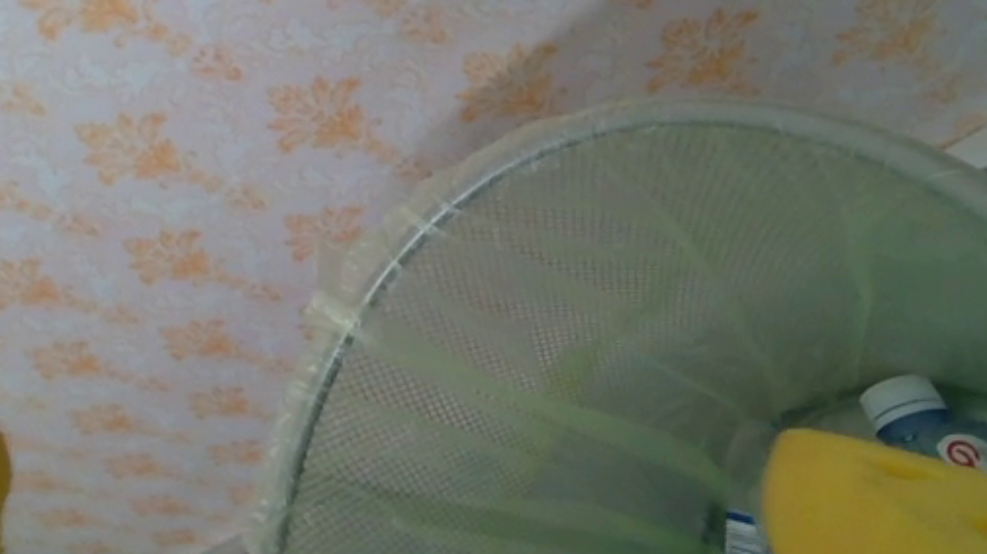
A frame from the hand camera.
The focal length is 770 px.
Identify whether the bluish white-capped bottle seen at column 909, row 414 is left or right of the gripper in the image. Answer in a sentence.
Relative to the gripper, the bluish white-capped bottle seen at column 909, row 414 is on the right.
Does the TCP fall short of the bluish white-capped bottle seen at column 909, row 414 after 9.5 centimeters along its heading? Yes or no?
yes
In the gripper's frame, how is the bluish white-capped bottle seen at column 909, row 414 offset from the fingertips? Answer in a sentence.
It's 24.0 centimeters to the right, 17.8 centimeters down and 19.8 centimeters forward in the gripper's frame.
